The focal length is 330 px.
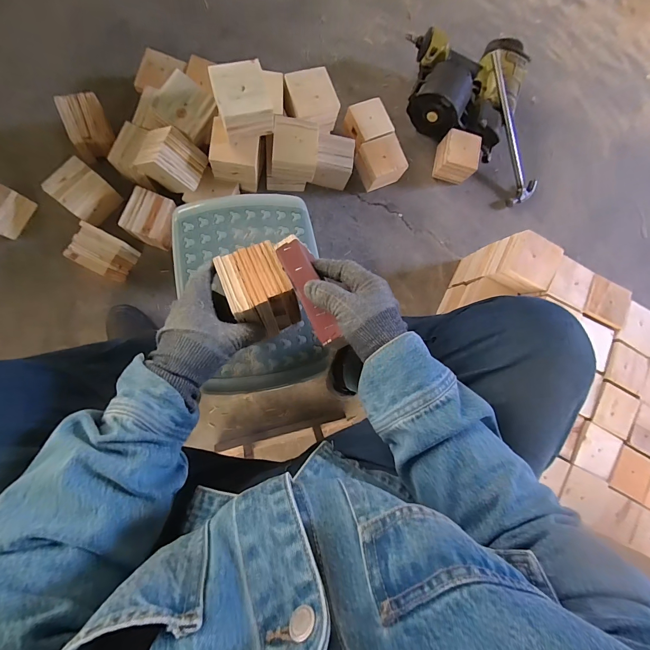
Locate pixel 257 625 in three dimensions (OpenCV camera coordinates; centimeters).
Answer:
(-3.8, 17.0, 18.8)

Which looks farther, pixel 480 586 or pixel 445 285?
pixel 445 285

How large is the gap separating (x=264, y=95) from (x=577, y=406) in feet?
2.262

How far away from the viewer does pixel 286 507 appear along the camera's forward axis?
23.8cm

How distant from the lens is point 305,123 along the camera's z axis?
691 mm

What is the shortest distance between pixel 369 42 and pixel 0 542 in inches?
47.90

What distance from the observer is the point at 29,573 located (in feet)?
0.752

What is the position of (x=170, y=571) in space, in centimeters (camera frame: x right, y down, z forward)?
(-9.9, 15.8, 21.3)

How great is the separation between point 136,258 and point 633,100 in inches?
59.47

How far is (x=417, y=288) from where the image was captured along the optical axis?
885 millimetres

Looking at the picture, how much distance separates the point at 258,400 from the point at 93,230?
503 mm

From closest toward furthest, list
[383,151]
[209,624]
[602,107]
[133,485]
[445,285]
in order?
[209,624], [133,485], [383,151], [445,285], [602,107]

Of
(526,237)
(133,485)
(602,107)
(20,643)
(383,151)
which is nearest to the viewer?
(20,643)

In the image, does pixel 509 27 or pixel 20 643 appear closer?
pixel 20 643

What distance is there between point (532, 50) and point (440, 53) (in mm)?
377

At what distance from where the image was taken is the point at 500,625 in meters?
0.161

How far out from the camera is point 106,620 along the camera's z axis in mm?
167

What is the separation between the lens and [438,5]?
3.093ft

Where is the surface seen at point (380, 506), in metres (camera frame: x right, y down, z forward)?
(0.041, 0.135, 0.246)

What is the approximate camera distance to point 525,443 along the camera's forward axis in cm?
37.8

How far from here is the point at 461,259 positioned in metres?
0.884

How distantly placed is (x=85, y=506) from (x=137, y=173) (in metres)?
0.689

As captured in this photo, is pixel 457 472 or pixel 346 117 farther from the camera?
pixel 346 117
